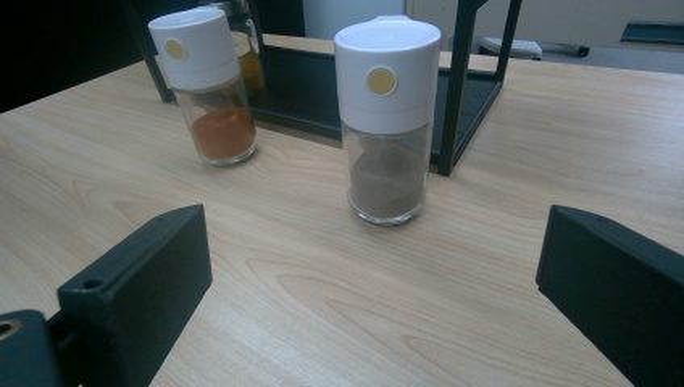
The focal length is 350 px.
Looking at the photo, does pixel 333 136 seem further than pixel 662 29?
No

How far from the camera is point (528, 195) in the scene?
276 millimetres

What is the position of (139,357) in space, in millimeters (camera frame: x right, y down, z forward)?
(-37, 30, 63)

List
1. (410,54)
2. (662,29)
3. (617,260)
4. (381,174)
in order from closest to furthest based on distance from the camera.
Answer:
1. (617,260)
2. (410,54)
3. (381,174)
4. (662,29)

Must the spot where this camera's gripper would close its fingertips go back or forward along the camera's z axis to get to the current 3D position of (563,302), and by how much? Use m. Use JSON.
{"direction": "back", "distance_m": 0.026}

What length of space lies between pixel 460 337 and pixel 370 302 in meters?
0.054

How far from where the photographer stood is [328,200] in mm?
292

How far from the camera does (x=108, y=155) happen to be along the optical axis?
0.386m

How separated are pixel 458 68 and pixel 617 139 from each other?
8.08 inches

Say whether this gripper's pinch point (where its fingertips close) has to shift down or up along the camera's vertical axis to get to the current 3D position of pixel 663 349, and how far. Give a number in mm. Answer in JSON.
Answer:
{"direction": "down", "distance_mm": 22}

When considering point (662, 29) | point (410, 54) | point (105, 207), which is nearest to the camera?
point (410, 54)

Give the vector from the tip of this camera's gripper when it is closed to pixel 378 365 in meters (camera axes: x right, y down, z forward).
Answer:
(0.010, 0.082, 0.069)

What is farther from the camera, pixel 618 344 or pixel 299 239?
pixel 299 239

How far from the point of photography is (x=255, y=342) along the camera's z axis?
19.8 centimetres

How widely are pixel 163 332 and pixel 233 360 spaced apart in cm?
13.7

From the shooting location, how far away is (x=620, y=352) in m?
0.073

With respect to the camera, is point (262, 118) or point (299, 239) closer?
point (299, 239)

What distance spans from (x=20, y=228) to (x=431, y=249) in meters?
0.340

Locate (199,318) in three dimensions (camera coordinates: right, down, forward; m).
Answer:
(-0.087, 0.077, 0.215)

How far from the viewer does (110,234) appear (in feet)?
0.928

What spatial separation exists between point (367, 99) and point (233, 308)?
0.493 ft

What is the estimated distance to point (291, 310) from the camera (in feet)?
0.695

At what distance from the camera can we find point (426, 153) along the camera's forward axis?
0.226 meters

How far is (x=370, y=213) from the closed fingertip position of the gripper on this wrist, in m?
0.141

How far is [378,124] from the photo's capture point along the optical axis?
7.96 inches

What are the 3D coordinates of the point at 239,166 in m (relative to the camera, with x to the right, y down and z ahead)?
(-0.100, -0.026, 0.344)
